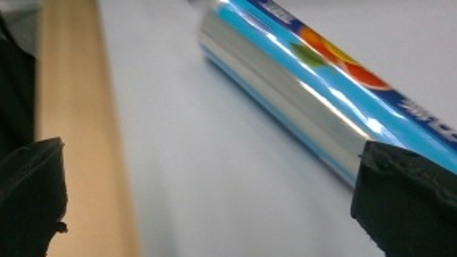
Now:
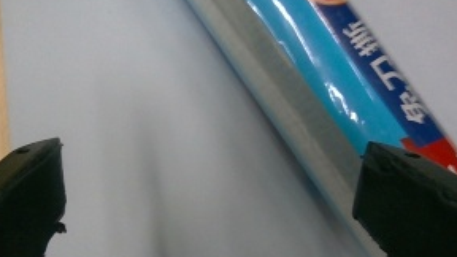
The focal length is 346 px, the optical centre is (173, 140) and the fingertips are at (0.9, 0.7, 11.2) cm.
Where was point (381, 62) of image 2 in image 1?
[439, 124]
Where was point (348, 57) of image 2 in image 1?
[407, 121]
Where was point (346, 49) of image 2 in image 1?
[402, 115]
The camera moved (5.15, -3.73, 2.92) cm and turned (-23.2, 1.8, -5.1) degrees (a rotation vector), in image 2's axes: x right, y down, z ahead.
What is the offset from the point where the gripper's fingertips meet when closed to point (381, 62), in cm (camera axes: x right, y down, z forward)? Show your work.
Match in image 1: (439, 124)
Lens distortion: small
Corrected for the turn = (439, 124) rotated by (23.2, -1.8, 5.1) degrees = (452, 1)
Disparity in x = 452 - 381 = 71 px
Pixels from centre = 452 - 173 = 279 px
Depth = (focal length * move right - pixels from centre * move ahead) / disparity = (346 * 5.15 - 279 * 2.92) / 71 = (1781.9 - 814.68) / 71 = 967.22 / 71 = 13.6 cm
Right of the camera = (x - centre x) * depth / focal length = (381 - 173) * 13.6 / 346 = 8.2 cm
Down from the camera = (y - centre y) * depth / focal length = (62 - 140) * 13.6 / 346 = -3.1 cm
From the fingertips = (right, down, depth) - fingertips = (8.2, -3.1, 13.6) - (0.9, 0.7, 11.2) = (7.3, -3.8, 2.4) cm
Would closing now pinch that exact spot? no
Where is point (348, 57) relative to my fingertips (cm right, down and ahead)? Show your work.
Match in image 1: (407, 121)
Lens distortion: small
Corrected for the turn = (407, 121) rotated by (23.2, -1.8, 5.1) degrees = (421, -5)
Disparity in x = 421 - 348 = 73 px
Pixels from centre = 421 - 173 = 248 px
Depth = (focal length * move right - pixels from centre * move ahead) / disparity = (346 * 5.15 - 248 * 2.92) / 73 = (1781.9 - 724.16) / 73 = 1057.74 / 73 = 14.5 cm
Right of the camera = (x - centre x) * depth / focal length = (348 - 173) * 14.5 / 346 = 7.3 cm
Down from the camera = (y - centre y) * depth / focal length = (57 - 140) * 14.5 / 346 = -3.5 cm
From the fingertips = (right, down, depth) - fingertips = (7.3, -3.5, 14.5) - (0.9, 0.7, 11.2) = (6.4, -4.2, 3.3) cm
Would closing now pinch that exact spot? no
